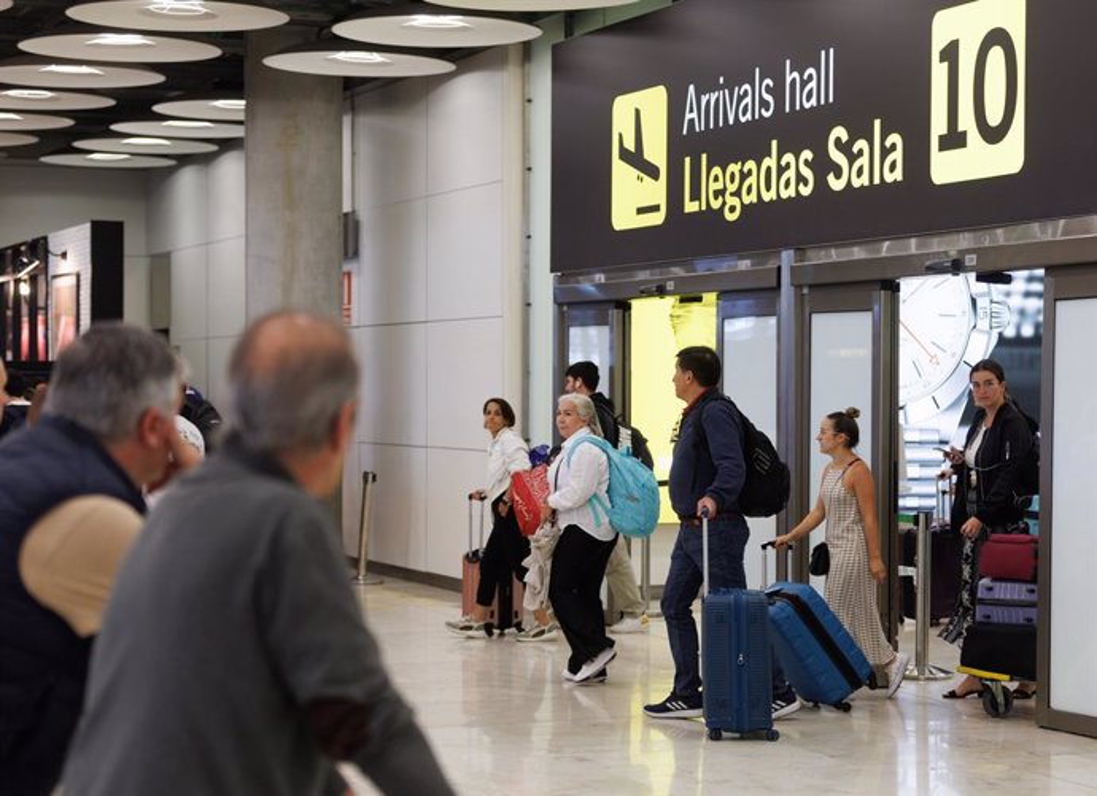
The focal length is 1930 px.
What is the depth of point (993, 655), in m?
9.203
